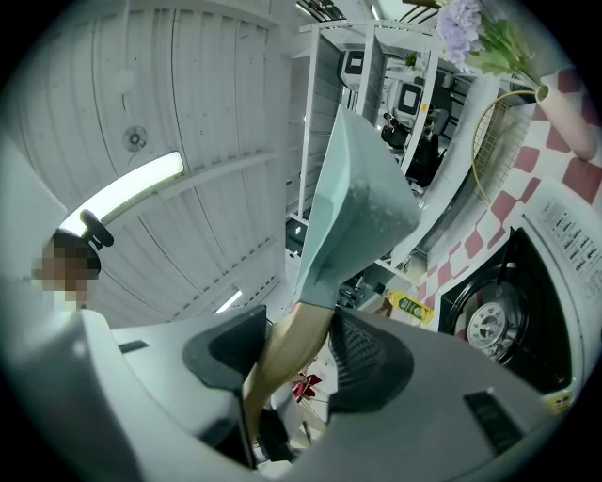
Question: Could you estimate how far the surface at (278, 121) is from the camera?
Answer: Approx. 5.5 ft.

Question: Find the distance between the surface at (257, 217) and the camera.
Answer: Approx. 8.9 ft.

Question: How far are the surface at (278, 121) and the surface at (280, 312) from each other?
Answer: Approx. 14.8 ft.

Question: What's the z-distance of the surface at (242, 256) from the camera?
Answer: Approx. 9.4 ft.

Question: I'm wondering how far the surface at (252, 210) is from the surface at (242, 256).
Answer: Approx. 3.4 ft.

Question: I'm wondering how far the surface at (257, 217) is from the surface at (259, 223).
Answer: Approx. 0.5 ft.

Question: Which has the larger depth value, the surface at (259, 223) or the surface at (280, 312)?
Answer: The surface at (280, 312).

